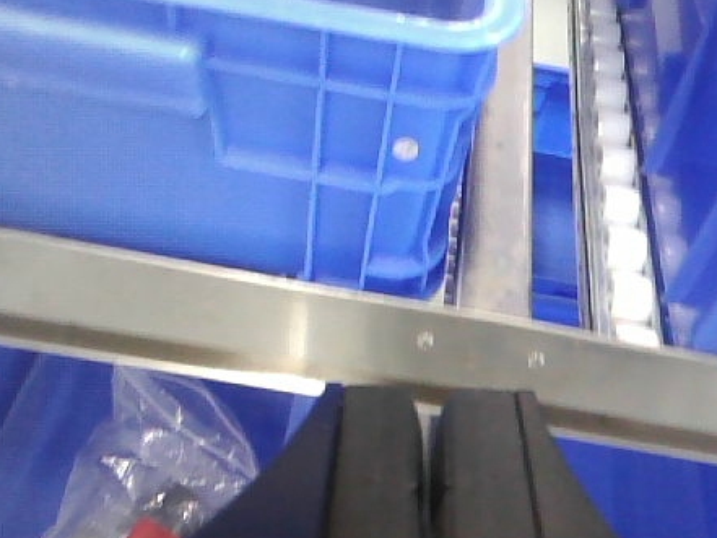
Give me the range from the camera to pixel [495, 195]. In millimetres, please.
444 millimetres.
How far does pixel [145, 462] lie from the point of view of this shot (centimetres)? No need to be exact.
80 centimetres.
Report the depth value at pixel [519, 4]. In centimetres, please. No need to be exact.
29 centimetres.
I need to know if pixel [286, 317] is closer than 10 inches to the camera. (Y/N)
N.
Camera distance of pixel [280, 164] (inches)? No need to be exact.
13 inches.
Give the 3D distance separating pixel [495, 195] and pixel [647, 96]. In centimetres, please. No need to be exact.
17 centimetres.
